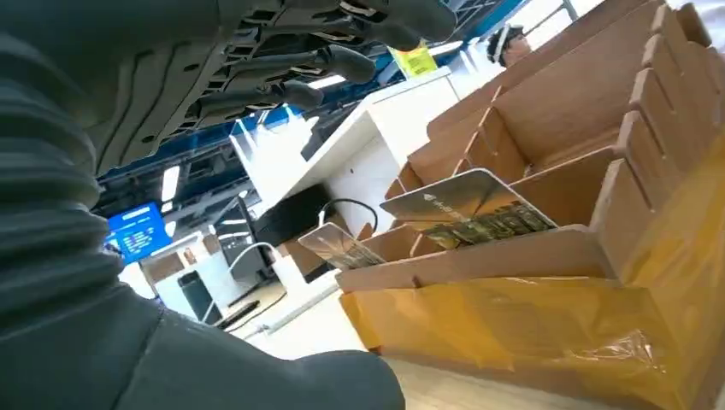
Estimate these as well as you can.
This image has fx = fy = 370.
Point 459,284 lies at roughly 0.178 meters from the camera.
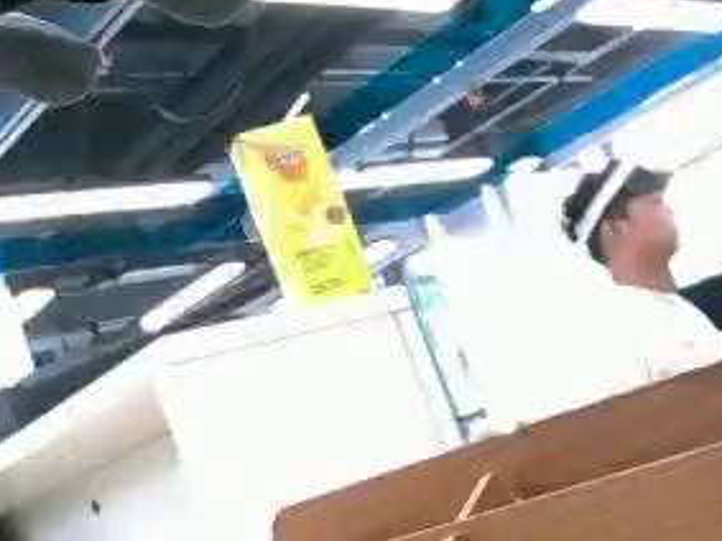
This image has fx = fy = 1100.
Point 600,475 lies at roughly 0.278 meters from the camera.
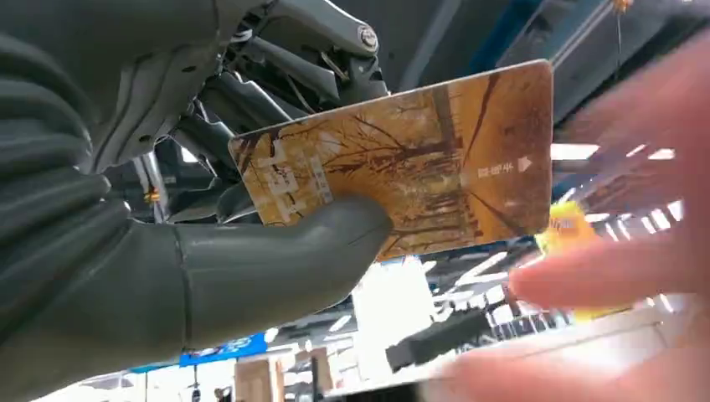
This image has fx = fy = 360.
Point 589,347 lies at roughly 0.319 meters from the camera.
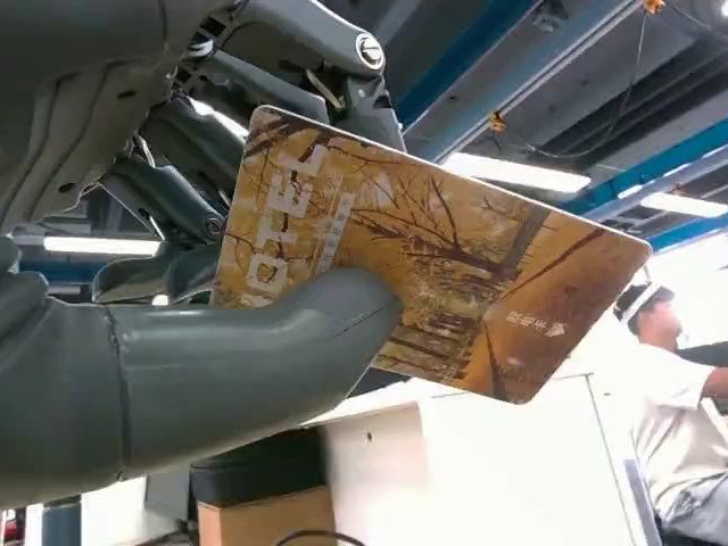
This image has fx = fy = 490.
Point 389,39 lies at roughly 2.386 meters from the camera.
